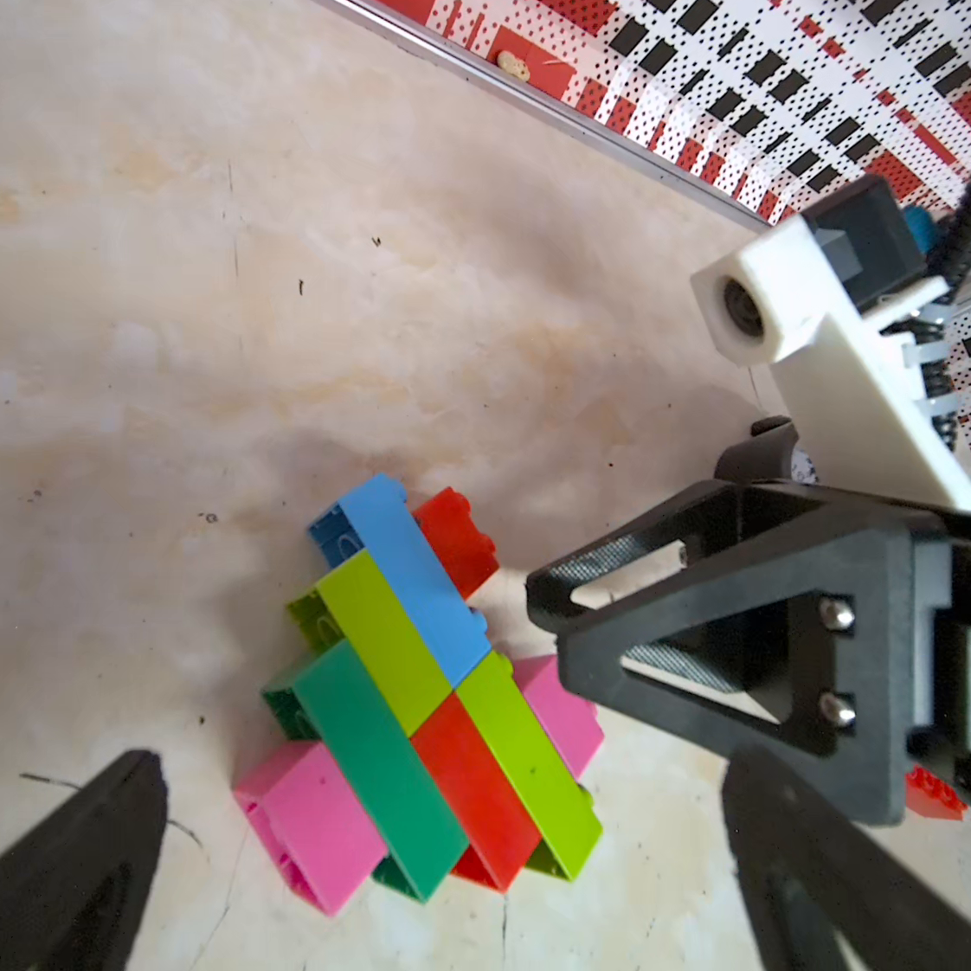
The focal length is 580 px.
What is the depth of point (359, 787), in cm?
15.2
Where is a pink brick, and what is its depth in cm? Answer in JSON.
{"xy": [296, 798], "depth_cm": 14.4}
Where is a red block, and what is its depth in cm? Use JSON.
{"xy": [452, 748], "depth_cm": 16.9}
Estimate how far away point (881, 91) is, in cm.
46.6
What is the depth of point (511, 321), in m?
0.293
